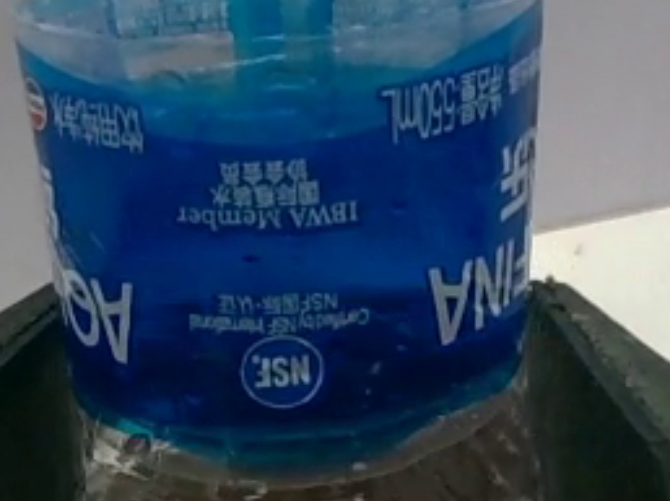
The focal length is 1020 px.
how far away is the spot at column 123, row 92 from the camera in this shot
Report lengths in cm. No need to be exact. It's roughly 11 cm from the lens.
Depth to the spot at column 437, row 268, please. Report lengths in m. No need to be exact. About 0.13 m.
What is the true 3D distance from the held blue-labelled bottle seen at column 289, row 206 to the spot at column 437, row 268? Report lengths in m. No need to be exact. They're about 0.02 m apart.
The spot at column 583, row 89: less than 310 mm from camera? no
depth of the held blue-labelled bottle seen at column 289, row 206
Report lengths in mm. Roughly 116 mm.
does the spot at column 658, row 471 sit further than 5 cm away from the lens yes
